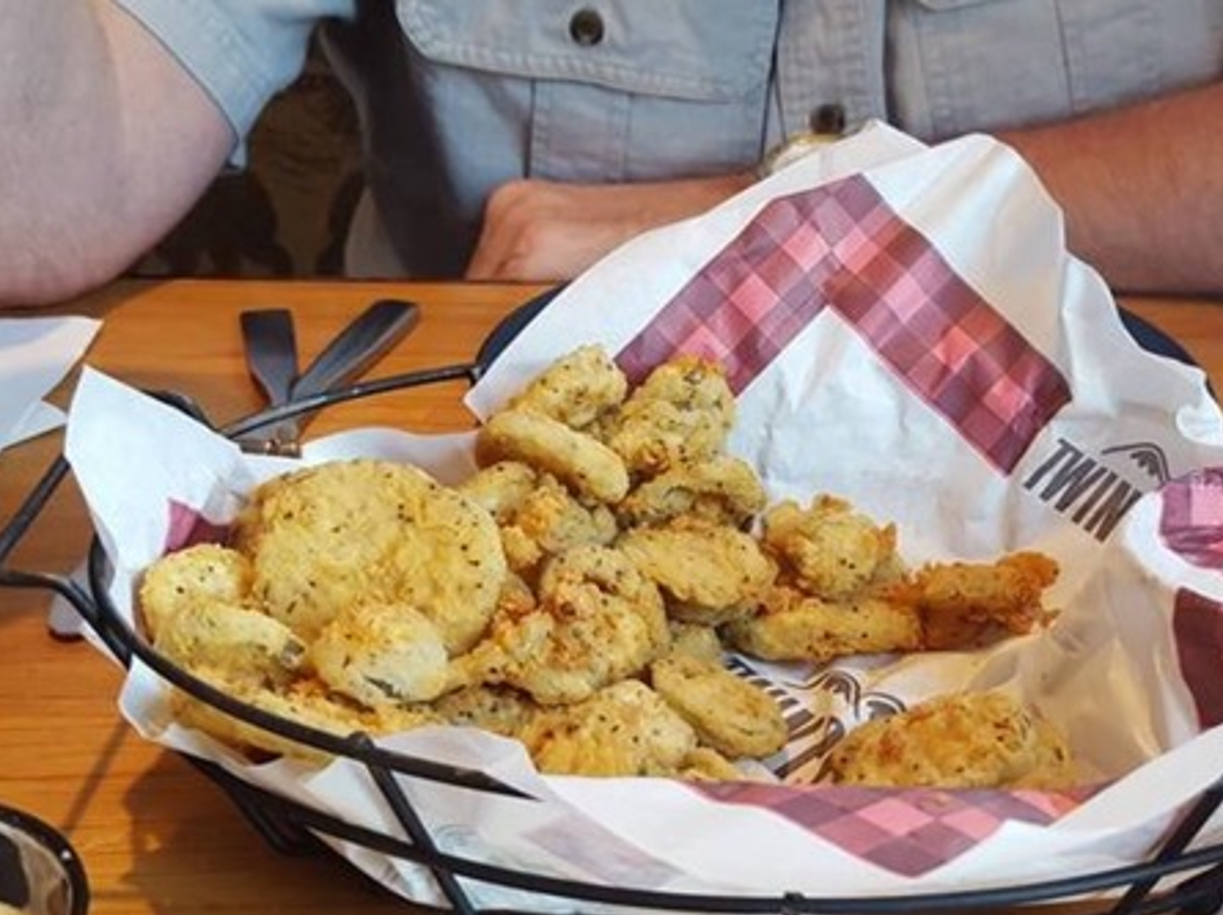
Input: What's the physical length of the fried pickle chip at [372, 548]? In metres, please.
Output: 0.050
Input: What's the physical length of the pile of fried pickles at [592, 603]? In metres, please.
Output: 0.162
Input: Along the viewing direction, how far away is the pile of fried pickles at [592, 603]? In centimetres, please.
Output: 51.5
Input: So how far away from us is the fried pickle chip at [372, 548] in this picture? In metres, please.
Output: 0.524
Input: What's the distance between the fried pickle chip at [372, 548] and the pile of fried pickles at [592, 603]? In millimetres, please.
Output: 43
